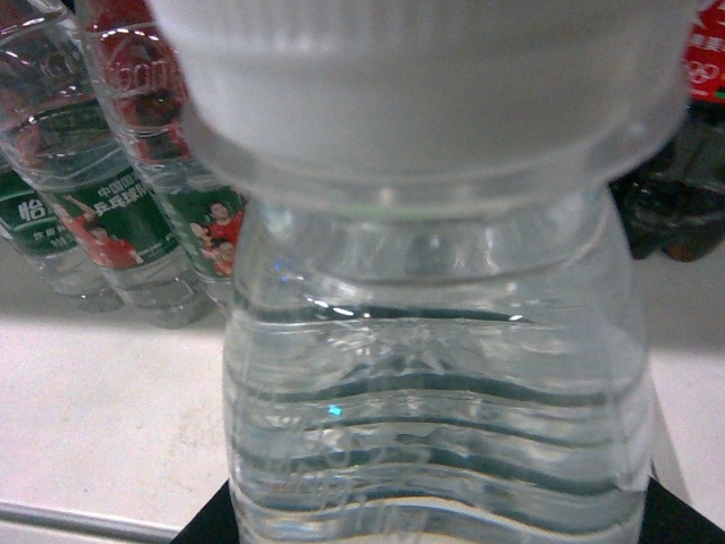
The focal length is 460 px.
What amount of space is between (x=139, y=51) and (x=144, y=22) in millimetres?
10

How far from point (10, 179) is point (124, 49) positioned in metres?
0.12

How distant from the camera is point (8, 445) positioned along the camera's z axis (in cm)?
25.4

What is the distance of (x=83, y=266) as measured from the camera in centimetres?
28.1

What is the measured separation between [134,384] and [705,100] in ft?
1.10

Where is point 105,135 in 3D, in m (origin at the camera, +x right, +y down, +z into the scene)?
(-0.119, -0.066, 0.201)

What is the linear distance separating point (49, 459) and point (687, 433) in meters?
0.33

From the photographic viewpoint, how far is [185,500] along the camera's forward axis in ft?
0.73

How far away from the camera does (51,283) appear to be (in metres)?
0.29

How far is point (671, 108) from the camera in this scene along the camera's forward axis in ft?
0.78

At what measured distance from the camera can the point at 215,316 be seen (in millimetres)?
297

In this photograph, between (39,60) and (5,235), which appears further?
(5,235)

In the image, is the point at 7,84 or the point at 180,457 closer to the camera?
the point at 7,84

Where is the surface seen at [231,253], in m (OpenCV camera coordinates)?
(-0.068, -0.014, 0.220)

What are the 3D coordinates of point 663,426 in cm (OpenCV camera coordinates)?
(13.8, 6.9, 21.0)

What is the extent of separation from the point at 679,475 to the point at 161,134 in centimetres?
26.3

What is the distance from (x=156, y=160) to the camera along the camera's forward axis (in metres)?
0.19

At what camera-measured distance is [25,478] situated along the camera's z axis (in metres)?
0.24

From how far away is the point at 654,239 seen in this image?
261mm

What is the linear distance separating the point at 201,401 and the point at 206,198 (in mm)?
124

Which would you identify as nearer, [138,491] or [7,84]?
[7,84]
